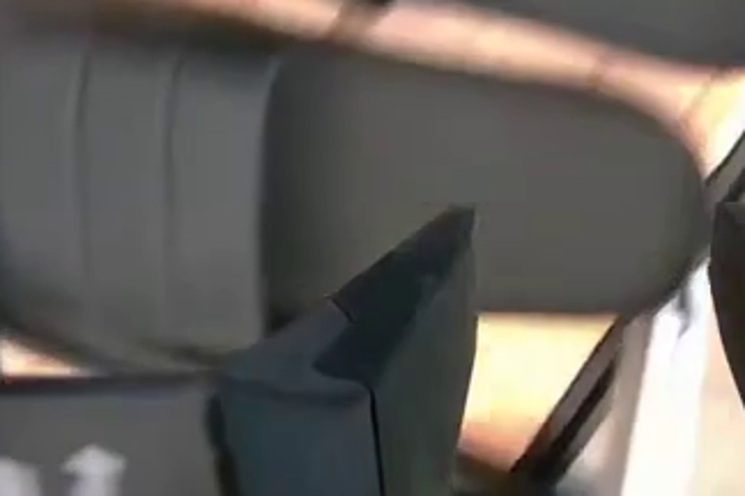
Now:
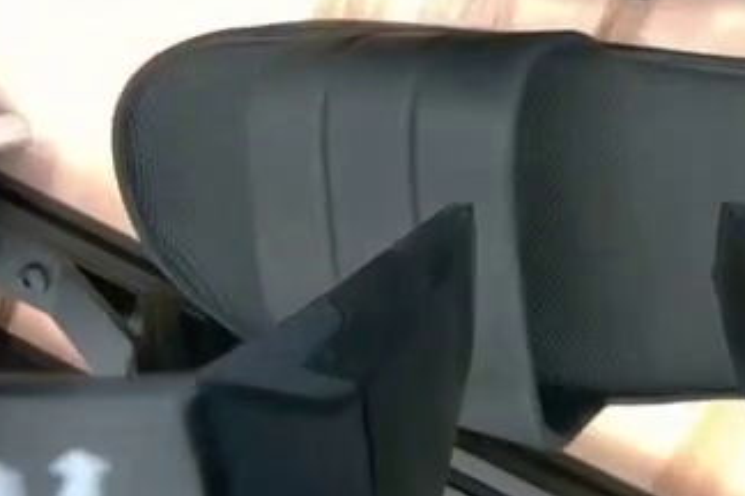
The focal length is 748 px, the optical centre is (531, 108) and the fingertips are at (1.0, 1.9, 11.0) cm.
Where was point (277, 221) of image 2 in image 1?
[27, 193]
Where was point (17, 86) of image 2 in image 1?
out of view
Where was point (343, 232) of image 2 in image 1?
[97, 206]
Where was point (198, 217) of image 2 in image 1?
out of view
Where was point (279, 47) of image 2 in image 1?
[24, 12]
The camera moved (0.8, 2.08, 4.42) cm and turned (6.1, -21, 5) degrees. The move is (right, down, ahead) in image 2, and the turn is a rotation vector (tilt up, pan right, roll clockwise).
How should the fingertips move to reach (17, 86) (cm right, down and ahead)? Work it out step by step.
Match in image 1: out of view, so can't triangulate
Estimated depth ≈ 24.3 cm
Right of the camera ≈ -16.9 cm
Down from the camera ≈ -0.7 cm
From the fingertips = (right, down, depth) − fingertips = (-16.9, -0.7, 24.3) − (1.0, 1.9, 11.0) = (-17.9, -2.6, 13.3) cm
If I closed now, would that point be between the fingertips? no
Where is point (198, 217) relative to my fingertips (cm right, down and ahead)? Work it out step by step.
Match in image 1: out of view, so can't triangulate
Estimated depth ≈ 21.3 cm
Right of the camera = (x − centre x) × depth ÷ focal length = (198 − 531) × 21.3 ÷ 748 = -9.5 cm
Down from the camera = (y − centre y) × depth ÷ focal length = (217 − 108) × 21.3 ÷ 748 = 3.1 cm
From the fingertips = (right, down, depth) − fingertips = (-9.5, 3.1, 21.3) − (1.0, 1.9, 11.0) = (-10.5, 1.2, 10.3) cm
If I closed now, would that point be between the fingertips? no
